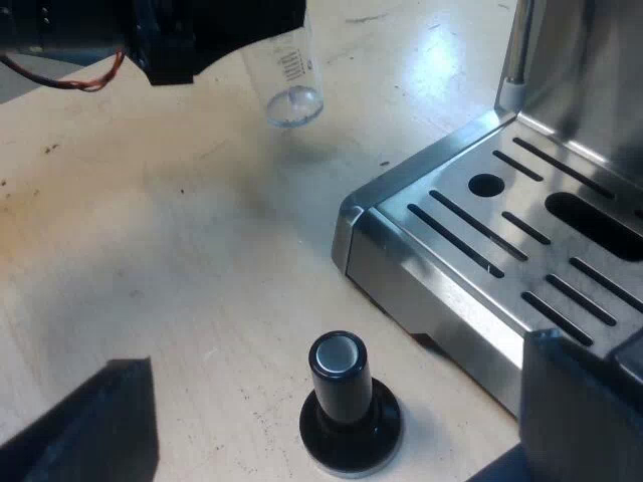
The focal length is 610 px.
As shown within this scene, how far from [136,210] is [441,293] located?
0.795 feet

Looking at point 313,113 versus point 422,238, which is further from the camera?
point 313,113

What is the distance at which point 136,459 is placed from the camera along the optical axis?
99 mm

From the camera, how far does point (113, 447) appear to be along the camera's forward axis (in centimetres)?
9.0

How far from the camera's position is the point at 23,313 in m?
0.383

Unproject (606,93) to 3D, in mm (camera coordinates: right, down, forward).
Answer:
(138, -79, 311)

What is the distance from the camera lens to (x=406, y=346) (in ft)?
1.097

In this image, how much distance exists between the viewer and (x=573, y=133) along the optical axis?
340 millimetres

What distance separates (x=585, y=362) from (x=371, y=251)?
0.763 feet

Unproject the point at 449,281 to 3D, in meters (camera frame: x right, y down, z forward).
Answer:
(0.057, 0.014, 0.293)

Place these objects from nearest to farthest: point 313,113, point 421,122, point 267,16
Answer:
point 267,16 → point 313,113 → point 421,122

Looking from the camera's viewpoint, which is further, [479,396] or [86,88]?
[86,88]

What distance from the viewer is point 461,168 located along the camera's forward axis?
0.342m

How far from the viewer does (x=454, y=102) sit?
0.474 meters

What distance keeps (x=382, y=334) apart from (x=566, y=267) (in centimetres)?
10.4

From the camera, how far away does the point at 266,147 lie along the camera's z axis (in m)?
0.466

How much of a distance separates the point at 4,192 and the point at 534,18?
0.387 m

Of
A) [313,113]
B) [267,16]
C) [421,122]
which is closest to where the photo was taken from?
[267,16]

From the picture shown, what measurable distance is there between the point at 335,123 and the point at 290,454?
0.265 m

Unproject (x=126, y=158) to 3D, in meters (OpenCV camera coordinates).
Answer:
(-0.158, -0.073, 0.477)

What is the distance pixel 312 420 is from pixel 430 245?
104 millimetres

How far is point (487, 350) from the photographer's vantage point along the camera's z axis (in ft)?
0.910

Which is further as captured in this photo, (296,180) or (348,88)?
(348,88)
